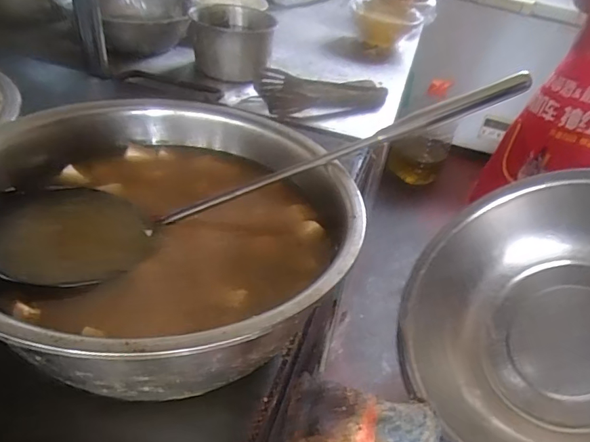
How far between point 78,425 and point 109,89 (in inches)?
21.78

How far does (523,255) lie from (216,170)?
1.313 ft

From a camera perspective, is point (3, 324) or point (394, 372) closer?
point (3, 324)

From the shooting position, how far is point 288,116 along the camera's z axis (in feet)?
2.51

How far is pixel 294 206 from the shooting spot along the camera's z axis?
0.40 meters

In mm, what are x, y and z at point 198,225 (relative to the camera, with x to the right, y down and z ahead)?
(-72, 5, 365)

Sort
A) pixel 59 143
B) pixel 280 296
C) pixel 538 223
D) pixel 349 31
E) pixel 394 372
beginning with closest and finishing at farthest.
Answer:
pixel 280 296 < pixel 59 143 < pixel 538 223 < pixel 349 31 < pixel 394 372

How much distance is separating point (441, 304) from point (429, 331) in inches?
1.51

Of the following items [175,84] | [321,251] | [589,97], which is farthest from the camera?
[589,97]

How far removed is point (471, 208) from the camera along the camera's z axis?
58.1cm

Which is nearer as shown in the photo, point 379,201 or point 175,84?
point 175,84

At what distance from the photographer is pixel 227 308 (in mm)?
302

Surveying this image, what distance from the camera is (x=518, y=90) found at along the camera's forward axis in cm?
41.9

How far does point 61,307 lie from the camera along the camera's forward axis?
28.4cm

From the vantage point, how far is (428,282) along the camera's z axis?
0.59 metres

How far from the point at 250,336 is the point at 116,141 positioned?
26.2 centimetres

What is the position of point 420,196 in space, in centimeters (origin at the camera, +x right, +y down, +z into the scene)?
(51.1, -9.5, 188.6)

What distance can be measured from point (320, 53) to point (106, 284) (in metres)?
0.89

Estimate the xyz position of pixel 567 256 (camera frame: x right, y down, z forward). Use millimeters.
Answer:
(336, 45, 555)

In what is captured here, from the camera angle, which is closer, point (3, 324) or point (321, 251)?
point (3, 324)

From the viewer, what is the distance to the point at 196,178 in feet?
1.34

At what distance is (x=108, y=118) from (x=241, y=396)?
0.26 m

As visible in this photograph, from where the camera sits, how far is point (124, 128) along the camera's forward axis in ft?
1.41
